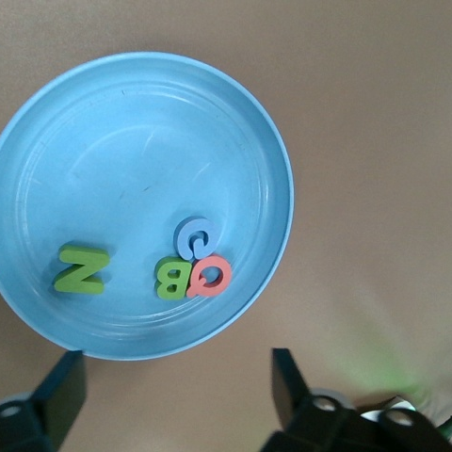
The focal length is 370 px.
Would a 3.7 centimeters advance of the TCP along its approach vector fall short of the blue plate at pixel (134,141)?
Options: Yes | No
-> Yes
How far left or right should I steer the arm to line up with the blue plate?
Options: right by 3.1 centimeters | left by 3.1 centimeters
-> left by 3.1 centimeters
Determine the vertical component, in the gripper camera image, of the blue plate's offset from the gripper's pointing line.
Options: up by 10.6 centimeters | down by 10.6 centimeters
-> up by 10.6 centimeters
